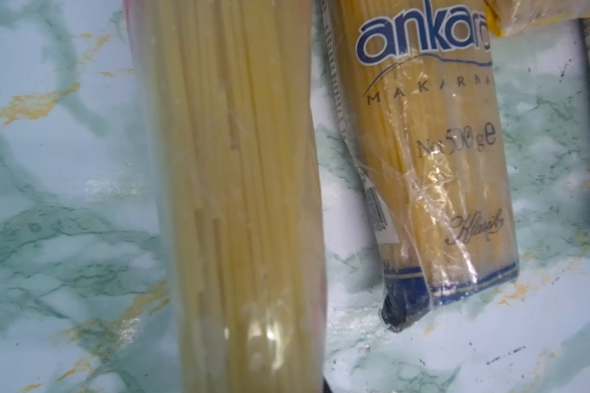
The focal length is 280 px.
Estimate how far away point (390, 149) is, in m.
0.124
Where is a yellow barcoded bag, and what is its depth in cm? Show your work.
Pixel: (408, 39)
Edges: (349, 147), (499, 123)
Size in pixels = sqrt((499 - 349)**2 + (147 - 123)**2) = 152 px
Actual size ~ 6.8 cm
Depth = focal length * actual size / size in pixels = 280 * 6.8 / 152 = 12.5 cm
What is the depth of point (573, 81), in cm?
17.0
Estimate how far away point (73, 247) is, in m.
0.131
